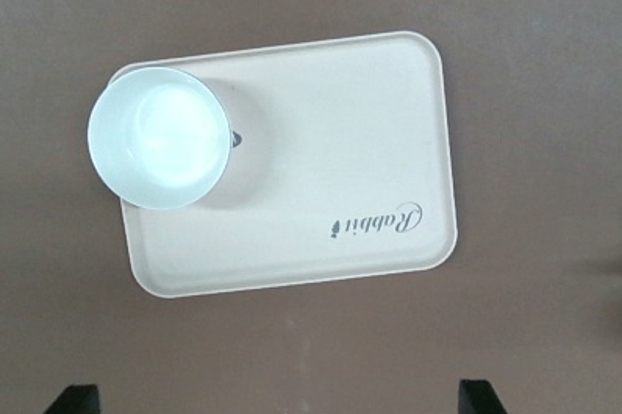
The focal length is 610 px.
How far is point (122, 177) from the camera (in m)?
0.52
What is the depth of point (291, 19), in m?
0.55
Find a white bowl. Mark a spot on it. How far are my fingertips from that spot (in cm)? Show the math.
Where the fingertips would meet: pixel (282, 393), depth ≈ 16.4 cm
White bowl: pixel (157, 133), depth ≈ 54.0 cm
Forward = object depth − fingertip depth = 54.0 − 16.4 = 37.6 cm
Right of the fingertips ≈ -13.5 cm
Down from the fingertips ≈ -9.0 cm
Total distance = √(forward² + right² + down²) = √(37.6² + (-13.5)² + (-9.0)²) = 41.0 cm
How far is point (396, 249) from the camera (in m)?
0.57
